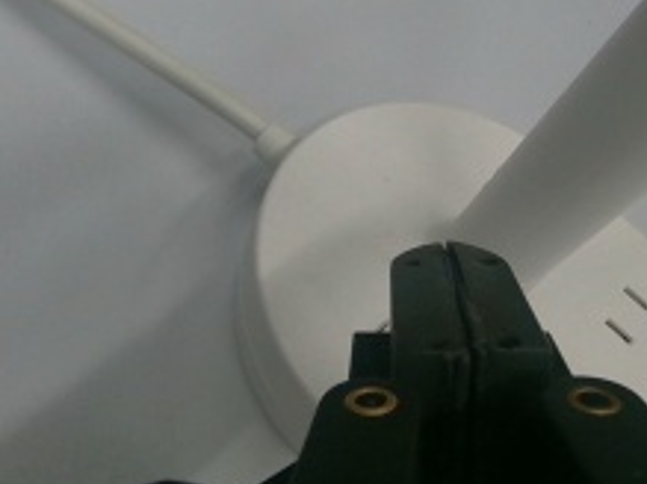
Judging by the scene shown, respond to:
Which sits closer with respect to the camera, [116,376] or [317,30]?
[116,376]

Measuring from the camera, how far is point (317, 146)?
153 mm

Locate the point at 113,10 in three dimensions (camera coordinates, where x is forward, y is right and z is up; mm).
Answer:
(196, -61, 68)

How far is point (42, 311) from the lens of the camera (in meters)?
0.149

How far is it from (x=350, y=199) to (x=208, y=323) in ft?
0.149

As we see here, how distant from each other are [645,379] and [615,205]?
0.061m

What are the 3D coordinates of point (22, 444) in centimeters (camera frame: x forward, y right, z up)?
(13.5, -6.1, -4.1)

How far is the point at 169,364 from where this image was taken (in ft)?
0.492

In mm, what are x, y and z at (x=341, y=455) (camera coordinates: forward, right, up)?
(61, 2, -21)

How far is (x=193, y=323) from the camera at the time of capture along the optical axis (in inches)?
6.13

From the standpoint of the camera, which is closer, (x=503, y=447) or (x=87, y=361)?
(x=503, y=447)

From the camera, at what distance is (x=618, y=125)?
0.093 metres

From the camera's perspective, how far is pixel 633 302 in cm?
15.5

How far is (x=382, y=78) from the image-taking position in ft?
0.700

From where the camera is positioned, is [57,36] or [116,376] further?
[57,36]

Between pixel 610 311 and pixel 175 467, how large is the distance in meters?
0.107

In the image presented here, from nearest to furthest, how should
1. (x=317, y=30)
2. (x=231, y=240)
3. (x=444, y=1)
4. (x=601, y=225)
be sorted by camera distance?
1. (x=601, y=225)
2. (x=231, y=240)
3. (x=317, y=30)
4. (x=444, y=1)

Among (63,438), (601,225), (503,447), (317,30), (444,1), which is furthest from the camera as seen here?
(444,1)

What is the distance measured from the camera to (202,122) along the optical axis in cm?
18.5

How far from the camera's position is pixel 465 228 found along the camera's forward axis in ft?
0.396

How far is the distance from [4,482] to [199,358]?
45mm

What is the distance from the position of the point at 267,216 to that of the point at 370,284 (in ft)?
0.088

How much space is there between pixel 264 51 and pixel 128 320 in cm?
9.7
